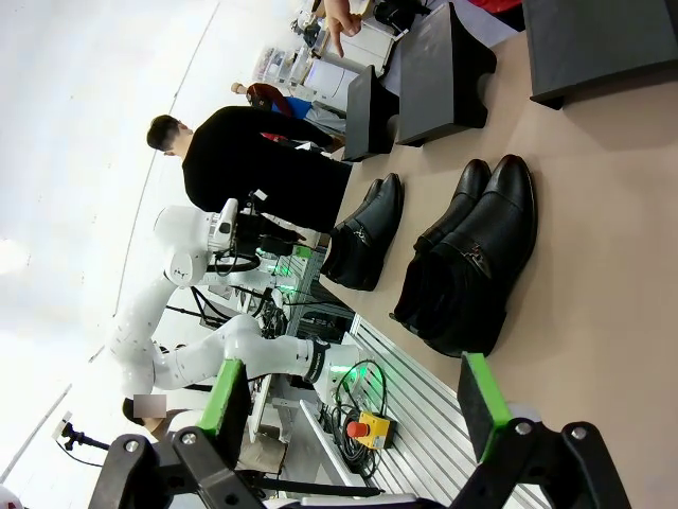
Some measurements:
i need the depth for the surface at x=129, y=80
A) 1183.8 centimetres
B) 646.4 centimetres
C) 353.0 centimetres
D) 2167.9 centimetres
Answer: C)
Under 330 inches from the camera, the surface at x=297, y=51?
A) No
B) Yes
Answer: B)
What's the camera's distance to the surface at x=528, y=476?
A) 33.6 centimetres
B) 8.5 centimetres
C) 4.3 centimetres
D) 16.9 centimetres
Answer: B)
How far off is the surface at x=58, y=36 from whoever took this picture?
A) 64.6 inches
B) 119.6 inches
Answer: B)
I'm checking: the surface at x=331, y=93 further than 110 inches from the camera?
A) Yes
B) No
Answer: A)
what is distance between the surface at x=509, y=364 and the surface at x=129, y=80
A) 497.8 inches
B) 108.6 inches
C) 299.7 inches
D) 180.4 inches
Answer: D)
